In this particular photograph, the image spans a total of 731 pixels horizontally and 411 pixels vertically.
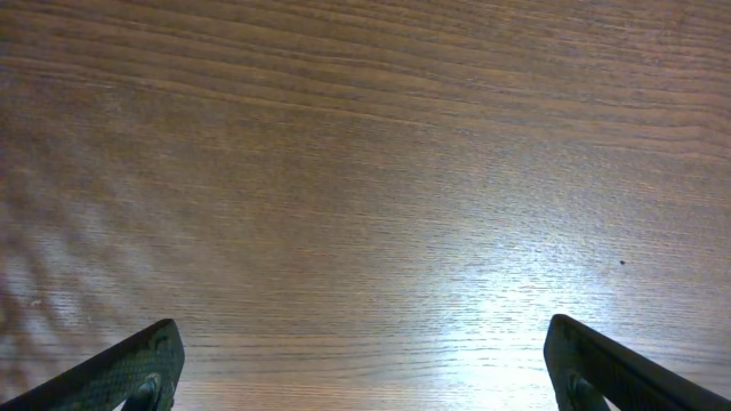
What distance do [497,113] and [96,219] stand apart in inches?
8.51

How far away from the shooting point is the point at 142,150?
182 mm

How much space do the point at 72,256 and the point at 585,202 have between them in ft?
0.947

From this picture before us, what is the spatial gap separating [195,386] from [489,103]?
0.808ft

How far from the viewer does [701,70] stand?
0.193m

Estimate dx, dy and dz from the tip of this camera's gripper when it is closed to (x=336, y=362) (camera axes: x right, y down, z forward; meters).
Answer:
(-0.018, 0.068, 0.145)

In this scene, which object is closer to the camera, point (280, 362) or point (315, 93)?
point (315, 93)

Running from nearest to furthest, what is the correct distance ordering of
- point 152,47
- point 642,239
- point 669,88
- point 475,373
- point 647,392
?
point 647,392 < point 152,47 < point 669,88 < point 642,239 < point 475,373

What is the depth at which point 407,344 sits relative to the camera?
0.788ft

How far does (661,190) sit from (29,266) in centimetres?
35.9

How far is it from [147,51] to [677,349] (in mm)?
381

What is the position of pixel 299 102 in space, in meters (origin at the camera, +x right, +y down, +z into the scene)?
(-0.032, -0.051, 0.181)

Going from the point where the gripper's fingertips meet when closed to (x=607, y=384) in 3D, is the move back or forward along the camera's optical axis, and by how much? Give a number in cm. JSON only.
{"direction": "back", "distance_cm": 2.3}

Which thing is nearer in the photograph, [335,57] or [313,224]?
[335,57]

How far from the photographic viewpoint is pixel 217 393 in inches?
9.47

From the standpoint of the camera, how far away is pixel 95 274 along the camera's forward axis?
0.203m

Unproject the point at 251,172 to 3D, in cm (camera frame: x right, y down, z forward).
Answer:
(-5.9, -1.7, 19.1)

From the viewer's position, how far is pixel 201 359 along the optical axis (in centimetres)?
23.0

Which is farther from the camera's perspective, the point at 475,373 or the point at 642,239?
the point at 475,373

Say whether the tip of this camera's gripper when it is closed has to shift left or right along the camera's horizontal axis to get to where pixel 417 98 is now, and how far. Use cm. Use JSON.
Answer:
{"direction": "right", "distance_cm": 2.7}

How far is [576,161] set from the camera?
205 millimetres

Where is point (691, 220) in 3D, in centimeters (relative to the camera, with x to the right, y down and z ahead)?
(20.1, 0.9, 22.6)

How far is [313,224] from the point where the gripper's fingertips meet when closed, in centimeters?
11.5

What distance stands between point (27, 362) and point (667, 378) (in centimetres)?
30.4

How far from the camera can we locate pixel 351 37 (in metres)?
0.172

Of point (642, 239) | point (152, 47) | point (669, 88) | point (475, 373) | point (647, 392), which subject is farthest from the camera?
point (475, 373)

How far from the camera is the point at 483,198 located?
20.8 centimetres
